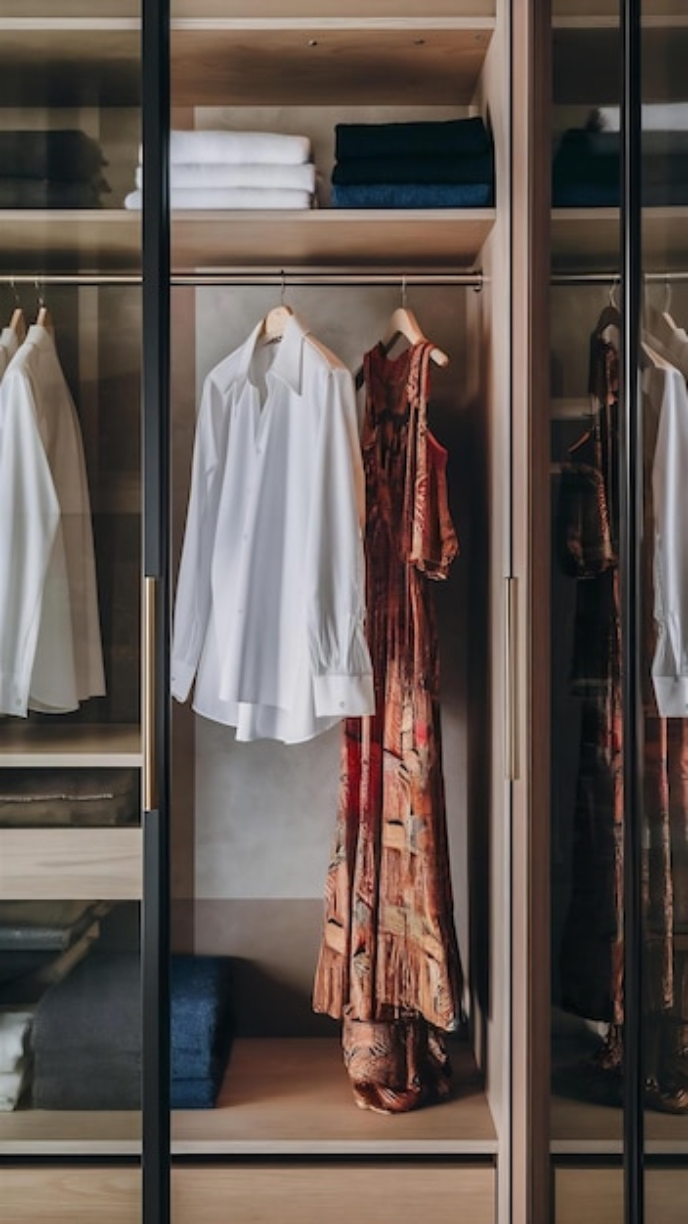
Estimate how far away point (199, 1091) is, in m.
2.396
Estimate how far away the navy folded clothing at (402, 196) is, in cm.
240.8
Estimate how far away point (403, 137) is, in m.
2.418
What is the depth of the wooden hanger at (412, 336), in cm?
258.7
